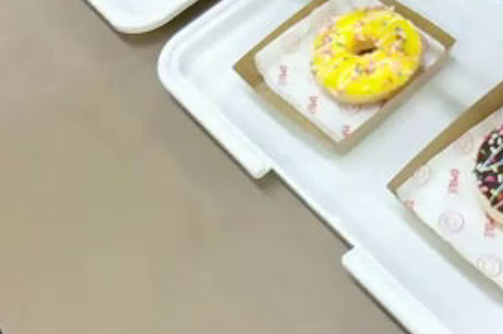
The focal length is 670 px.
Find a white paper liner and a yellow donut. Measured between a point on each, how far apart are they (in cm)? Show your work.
White paper liner: pixel (442, 188), depth ≈ 50.1 cm
Yellow donut: pixel (368, 54), depth ≈ 53.9 cm
Gap in the image plane ≈ 12.2 cm
Depth gap = 53.9 - 50.1 = 3.8 cm
Straight-line distance = √(gap in the image plane² + depth gap²) = √(12.2² + 3.8²) = 12.8 cm
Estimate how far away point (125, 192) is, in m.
0.560
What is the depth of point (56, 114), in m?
0.621
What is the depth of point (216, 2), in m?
0.648
